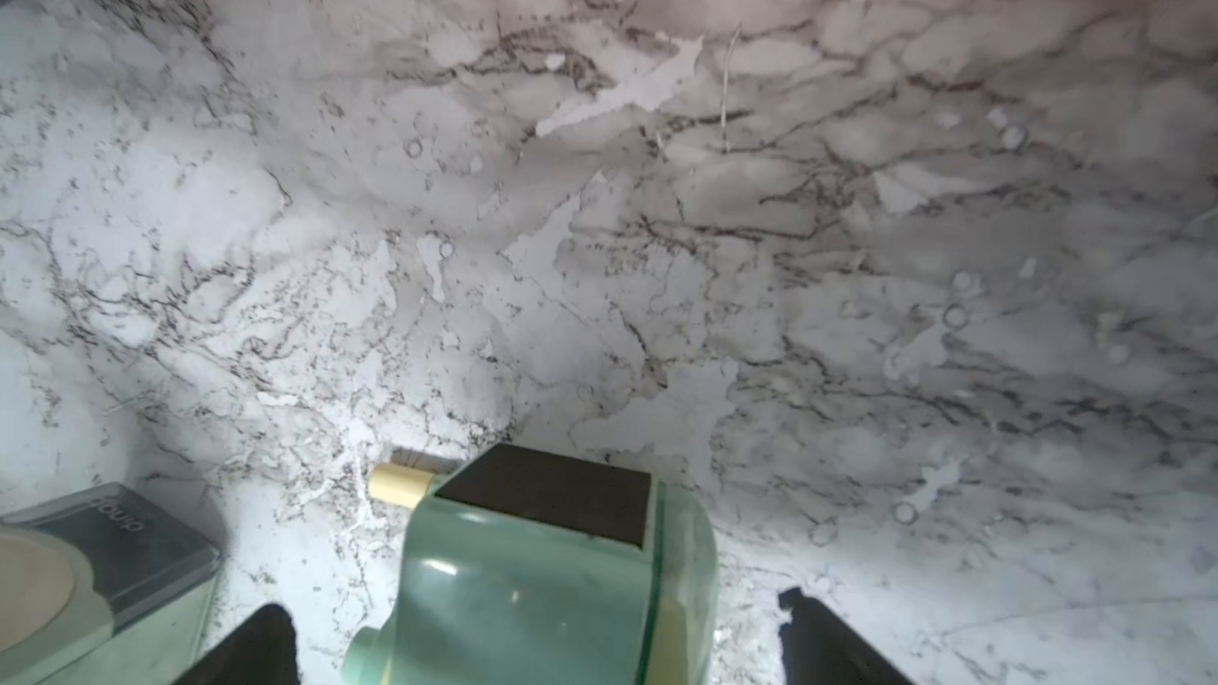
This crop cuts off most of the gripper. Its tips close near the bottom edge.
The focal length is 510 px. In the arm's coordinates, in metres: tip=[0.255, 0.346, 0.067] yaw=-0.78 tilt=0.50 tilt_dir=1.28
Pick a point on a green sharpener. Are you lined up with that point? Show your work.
Green sharpener: pixel (527, 678)
Going straight down, the gripper lands at: (539, 638)
Error right in the image ≈ -0.001 m
Error up in the image ≈ -0.006 m
Image right, in the arm's axes = (cos(yaw), sin(yaw)) = (cos(-0.78), sin(-0.78)) = (0.711, -0.703)
Image up, in the arm's axes = (-sin(yaw), cos(yaw)) = (0.703, 0.711)
Move = error right * image right + error up * image up = -0.001 * (0.711, -0.703) + (-0.006) * (0.703, 0.711) = (-0.005, -0.004) m
Target = tip + move = (0.255, 0.346) + (-0.005, -0.004) = (0.250, 0.342) m
Distance to move = sqrt((-0.005)^2 + (-0.004)^2) = 0.006 m
Lined up (within 0.02 m)? 0.006 < 0.02, so yes
